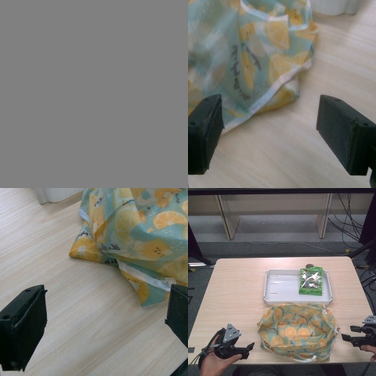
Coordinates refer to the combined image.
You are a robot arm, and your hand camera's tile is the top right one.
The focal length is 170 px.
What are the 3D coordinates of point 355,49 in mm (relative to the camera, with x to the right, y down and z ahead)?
(80, -49, 203)

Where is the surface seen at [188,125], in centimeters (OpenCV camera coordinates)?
(-3.7, 1.3, 6.2)

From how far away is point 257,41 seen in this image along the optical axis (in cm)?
17.5

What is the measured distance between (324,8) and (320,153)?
0.17 metres

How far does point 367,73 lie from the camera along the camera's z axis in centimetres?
18.8

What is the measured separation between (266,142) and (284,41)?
4.13 inches

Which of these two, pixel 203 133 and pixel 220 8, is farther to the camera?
pixel 220 8

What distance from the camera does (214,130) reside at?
0.08m

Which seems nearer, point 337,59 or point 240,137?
point 240,137

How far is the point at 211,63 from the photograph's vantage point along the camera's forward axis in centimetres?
15.1

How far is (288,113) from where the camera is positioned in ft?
0.57

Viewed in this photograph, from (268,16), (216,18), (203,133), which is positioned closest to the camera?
(203,133)

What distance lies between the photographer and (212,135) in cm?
7.4

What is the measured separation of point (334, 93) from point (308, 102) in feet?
0.09

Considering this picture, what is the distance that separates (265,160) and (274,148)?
0.01 metres

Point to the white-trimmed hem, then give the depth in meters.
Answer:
(273,94), 0.162 meters

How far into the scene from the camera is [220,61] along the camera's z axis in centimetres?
15.3

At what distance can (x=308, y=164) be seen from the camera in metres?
0.15
